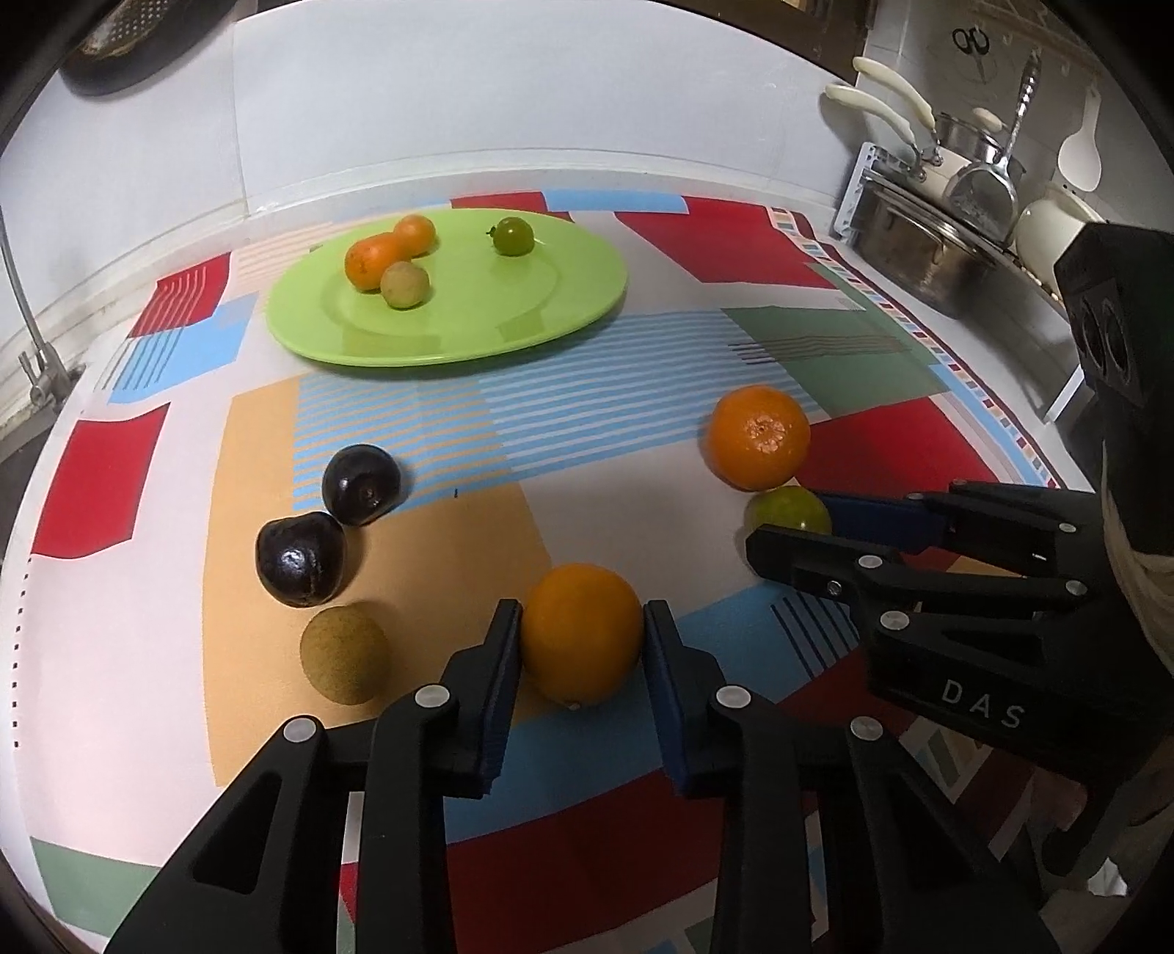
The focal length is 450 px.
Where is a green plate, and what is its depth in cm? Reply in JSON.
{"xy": [491, 303], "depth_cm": 23.2}
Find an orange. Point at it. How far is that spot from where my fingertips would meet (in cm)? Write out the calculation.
Where the fingertips would meet: pixel (580, 615), depth ≈ 13.1 cm
Orange: pixel (580, 617), depth ≈ 10.3 cm
Forward = object depth − fingertip depth = 10.3 − 13.1 = -2.8 cm
Right of the fingertips ≈ 0.0 cm
Down from the fingertips ≈ -0.7 cm
Distance = √(forward² + right² + down²) = √((-2.8)² + 0.0² + (-0.7)²) = 2.9 cm
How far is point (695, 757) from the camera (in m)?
0.068
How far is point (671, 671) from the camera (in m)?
0.088
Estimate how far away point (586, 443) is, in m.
0.178
